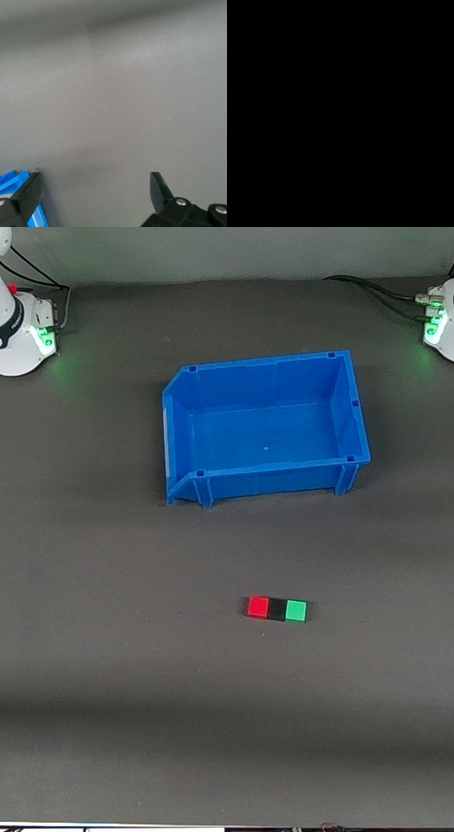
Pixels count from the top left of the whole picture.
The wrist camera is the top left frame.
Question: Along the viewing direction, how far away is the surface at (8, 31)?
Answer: Approximately 55.6 cm.

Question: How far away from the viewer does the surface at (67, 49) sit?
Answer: Approximately 56.4 cm.

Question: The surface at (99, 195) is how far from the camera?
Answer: Approximately 63.8 cm.

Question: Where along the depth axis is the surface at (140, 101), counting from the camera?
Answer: Approximately 58.7 cm.

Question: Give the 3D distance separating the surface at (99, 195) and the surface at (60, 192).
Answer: Approximately 14.2 cm.

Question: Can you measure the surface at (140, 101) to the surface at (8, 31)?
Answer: Approximately 47.2 cm.

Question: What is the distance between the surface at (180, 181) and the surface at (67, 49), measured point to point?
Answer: Approximately 56.9 cm.

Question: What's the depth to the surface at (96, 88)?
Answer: Approximately 58.2 cm.

